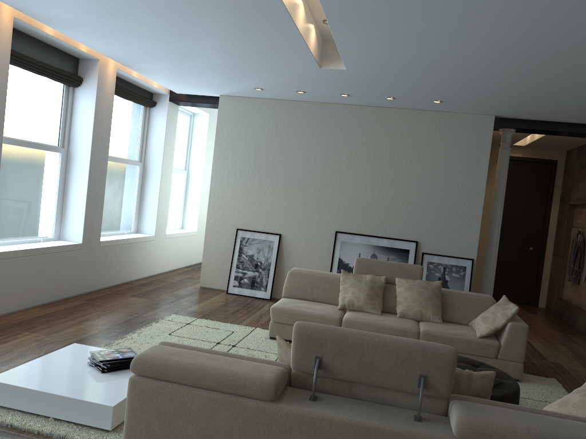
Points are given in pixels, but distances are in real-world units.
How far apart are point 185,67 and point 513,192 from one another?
265 inches

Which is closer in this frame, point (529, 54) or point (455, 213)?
point (529, 54)

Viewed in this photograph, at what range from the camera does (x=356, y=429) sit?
89.7 inches

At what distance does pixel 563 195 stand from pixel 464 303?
5055mm

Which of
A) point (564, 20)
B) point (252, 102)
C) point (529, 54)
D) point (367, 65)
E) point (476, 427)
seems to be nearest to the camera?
point (476, 427)

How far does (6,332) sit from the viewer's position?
15.6ft

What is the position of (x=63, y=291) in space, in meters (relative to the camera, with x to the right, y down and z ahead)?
(-2.80, 0.89, 6.21)

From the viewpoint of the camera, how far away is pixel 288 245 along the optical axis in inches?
300

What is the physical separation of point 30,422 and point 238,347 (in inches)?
86.8

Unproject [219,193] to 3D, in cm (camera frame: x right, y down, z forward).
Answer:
(-114, -40, 783)

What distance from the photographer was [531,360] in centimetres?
585

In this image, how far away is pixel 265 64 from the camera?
5675 millimetres

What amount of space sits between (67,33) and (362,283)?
414 centimetres

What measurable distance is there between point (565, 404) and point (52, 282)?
539 centimetres

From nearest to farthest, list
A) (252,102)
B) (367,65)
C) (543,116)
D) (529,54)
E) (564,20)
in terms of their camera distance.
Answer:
(564,20) < (529,54) < (367,65) < (543,116) < (252,102)

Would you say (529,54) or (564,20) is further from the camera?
(529,54)

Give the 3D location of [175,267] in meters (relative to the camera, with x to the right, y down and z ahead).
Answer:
(-2.15, 0.88, 9.33)

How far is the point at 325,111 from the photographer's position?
7468 millimetres

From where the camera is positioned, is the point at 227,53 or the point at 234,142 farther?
the point at 234,142

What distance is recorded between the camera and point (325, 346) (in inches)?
97.2

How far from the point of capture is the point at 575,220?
8.85 metres

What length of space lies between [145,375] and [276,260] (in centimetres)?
510

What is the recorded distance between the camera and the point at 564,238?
903 cm
